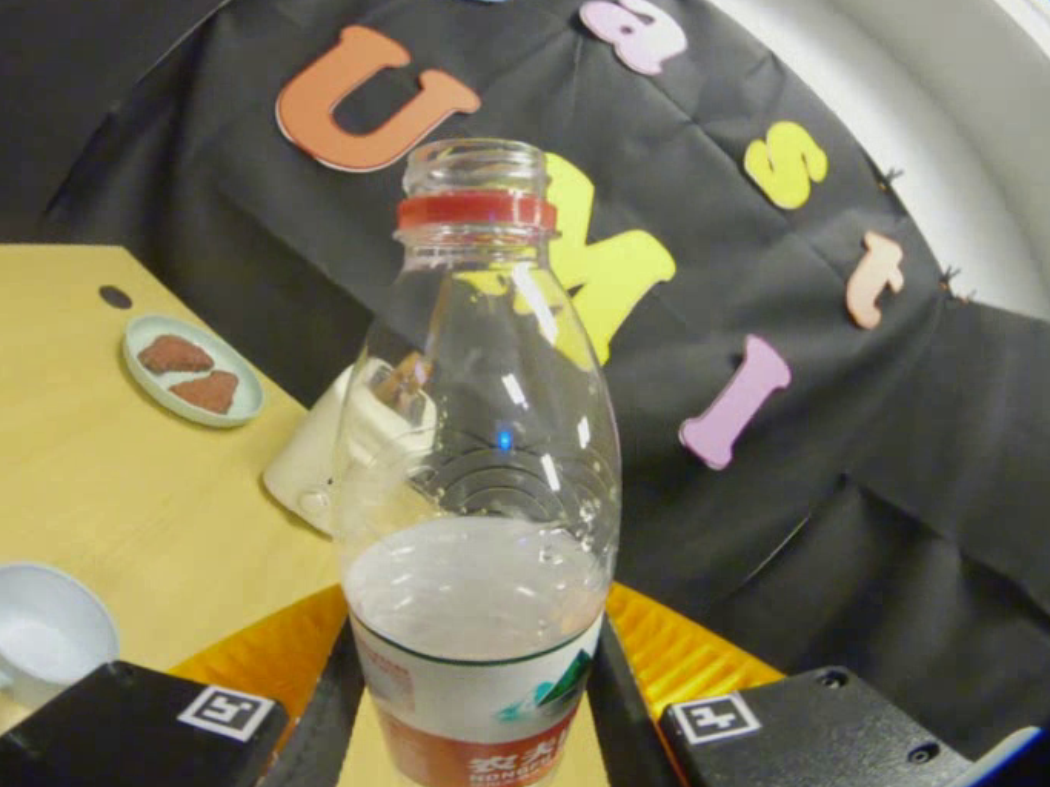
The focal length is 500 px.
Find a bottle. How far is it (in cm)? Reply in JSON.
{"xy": [474, 498], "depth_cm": 8.7}
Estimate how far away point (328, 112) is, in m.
0.72
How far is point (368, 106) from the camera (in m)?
0.73
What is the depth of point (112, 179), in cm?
68.1
